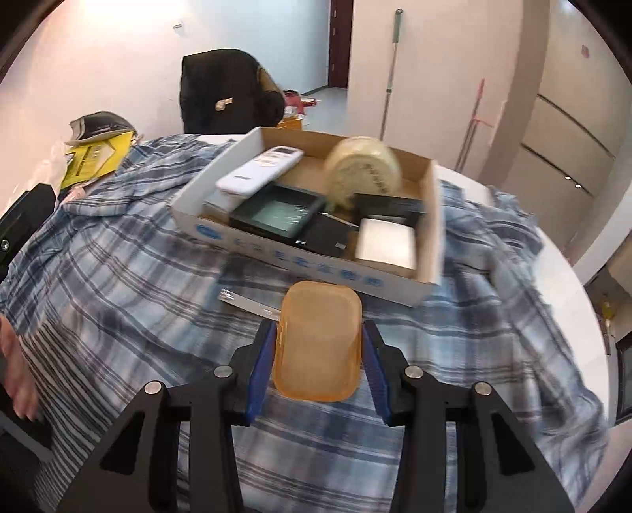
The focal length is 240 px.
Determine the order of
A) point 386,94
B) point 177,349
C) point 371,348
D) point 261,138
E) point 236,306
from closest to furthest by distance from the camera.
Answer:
point 371,348 < point 177,349 < point 236,306 < point 261,138 < point 386,94

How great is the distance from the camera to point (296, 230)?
18.8cm

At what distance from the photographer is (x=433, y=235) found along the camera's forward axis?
185mm

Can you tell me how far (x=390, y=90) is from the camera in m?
1.098

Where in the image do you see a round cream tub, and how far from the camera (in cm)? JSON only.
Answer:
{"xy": [365, 170], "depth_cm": 20.3}

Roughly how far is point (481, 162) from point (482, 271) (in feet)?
4.667

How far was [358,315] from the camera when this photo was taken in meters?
0.116

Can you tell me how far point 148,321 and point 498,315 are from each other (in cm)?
28.6

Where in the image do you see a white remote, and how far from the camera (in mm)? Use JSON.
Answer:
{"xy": [261, 170], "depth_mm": 229}

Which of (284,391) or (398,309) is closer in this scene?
(284,391)

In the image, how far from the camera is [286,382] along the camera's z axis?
0.102 m

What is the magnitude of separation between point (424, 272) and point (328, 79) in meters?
4.431

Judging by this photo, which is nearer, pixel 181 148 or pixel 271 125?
pixel 181 148

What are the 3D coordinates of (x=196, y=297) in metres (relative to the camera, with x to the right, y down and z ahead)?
(-0.099, 0.028, 0.183)

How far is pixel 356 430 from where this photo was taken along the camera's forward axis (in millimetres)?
129

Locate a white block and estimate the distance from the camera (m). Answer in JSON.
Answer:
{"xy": [384, 242], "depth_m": 0.197}

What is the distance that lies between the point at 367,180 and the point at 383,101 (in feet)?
4.435

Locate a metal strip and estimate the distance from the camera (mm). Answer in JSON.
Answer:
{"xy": [247, 302], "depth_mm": 184}

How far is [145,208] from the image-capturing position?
251 millimetres

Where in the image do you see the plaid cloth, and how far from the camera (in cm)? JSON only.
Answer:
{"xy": [117, 284], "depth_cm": 18.7}

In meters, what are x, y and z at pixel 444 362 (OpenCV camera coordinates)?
(0.099, 0.075, 0.155)

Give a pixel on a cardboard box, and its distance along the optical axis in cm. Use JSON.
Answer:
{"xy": [429, 232], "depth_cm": 20.0}

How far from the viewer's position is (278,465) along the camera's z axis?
4.45 inches
